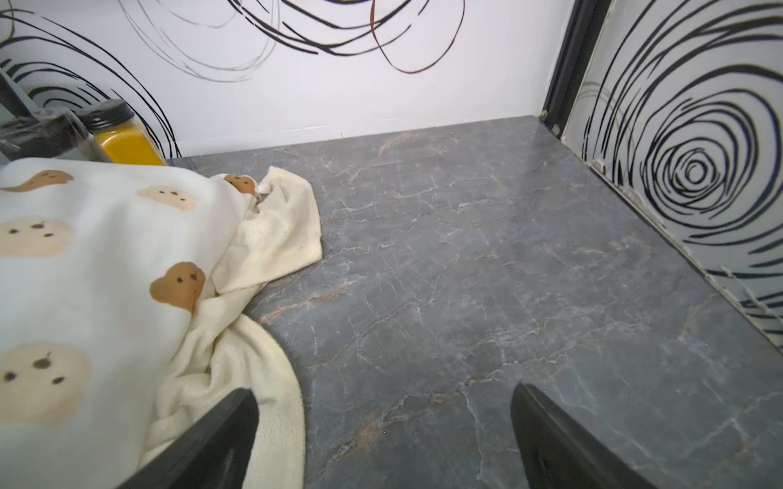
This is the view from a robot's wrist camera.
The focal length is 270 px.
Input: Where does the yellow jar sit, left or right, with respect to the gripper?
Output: left
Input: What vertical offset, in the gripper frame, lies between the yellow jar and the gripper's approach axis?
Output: up 6.9 cm
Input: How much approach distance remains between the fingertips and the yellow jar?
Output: 24.0 cm
